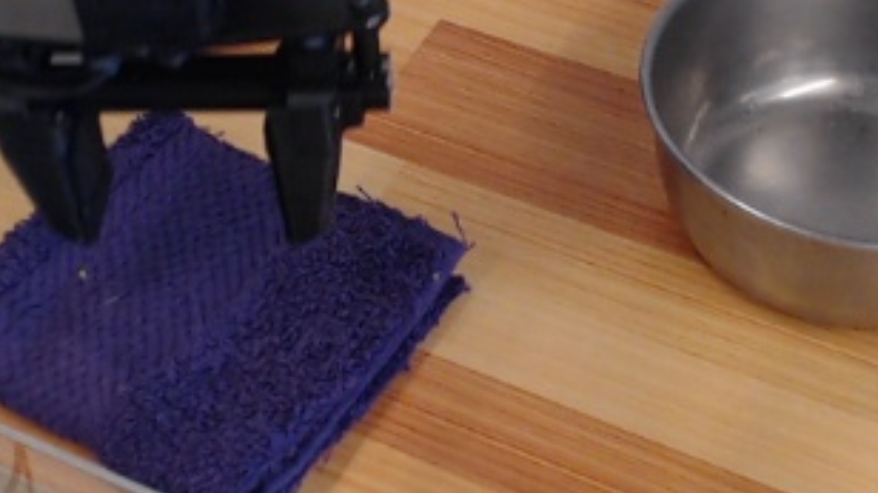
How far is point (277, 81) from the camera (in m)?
0.392
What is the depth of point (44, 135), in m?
0.396
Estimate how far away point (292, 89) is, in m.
0.385
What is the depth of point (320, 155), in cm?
39.6
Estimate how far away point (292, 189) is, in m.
0.405
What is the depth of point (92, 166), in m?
0.425
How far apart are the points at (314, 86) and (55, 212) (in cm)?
7.7
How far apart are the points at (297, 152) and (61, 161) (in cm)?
5.6
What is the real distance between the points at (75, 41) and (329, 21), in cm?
5.6
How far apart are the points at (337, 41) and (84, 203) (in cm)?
7.6
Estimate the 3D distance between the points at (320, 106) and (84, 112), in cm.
6.9
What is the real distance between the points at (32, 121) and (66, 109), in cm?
1.2
